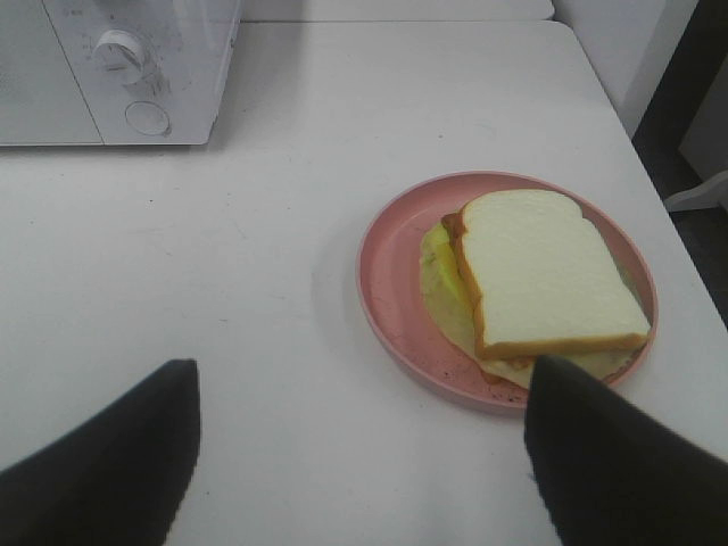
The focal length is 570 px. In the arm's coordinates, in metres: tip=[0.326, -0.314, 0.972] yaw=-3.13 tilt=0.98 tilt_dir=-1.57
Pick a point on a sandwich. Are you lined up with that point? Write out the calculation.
Sandwich: pixel (544, 286)
Spot straight below the gripper: below the image
Error right in the image ≈ 0.128 m
Error up in the image ≈ 0.154 m
Image right, in the arm's axes = (cos(yaw), sin(yaw)) = (cos(-3.13), sin(-3.13)) = (-1.000, -0.012)
Image up, in the arm's axes = (-sin(yaw), cos(yaw)) = (0.012, -1.000)
Move = error right * image right + error up * image up = 0.128 * (-1.000, -0.012) + 0.154 * (0.012, -1.000) = (-0.126, -0.156) m
New position = tip + move = (0.326, -0.314) + (-0.126, -0.156) = (0.200, -0.470) m
Distance to move = sqrt((-0.126)^2 + (-0.156)^2) = 0.201 m
Lined up (within 0.02 m)? 0.201 >= 0.02, so no
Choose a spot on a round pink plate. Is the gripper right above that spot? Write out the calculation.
Round pink plate: pixel (393, 297)
Spot straight below the gripper: below the image
Error right in the image ≈ 0.032 m
Error up in the image ≈ 0.173 m
Image right, in the arm's axes = (cos(yaw), sin(yaw)) = (cos(-3.13), sin(-3.13)) = (-1.000, -0.012)
Image up, in the arm's axes = (-sin(yaw), cos(yaw)) = (0.012, -1.000)
Move = error right * image right + error up * image up = 0.032 * (-1.000, -0.012) + 0.173 * (0.012, -1.000) = (-0.030, -0.173) m
New position = tip + move = (0.326, -0.314) + (-0.030, -0.173) = (0.296, -0.487) m
Distance to move = sqrt((-0.030)^2 + (-0.173)^2) = 0.176 m
Lined up (within 0.02 m)? 0.176 >= 0.02, so no
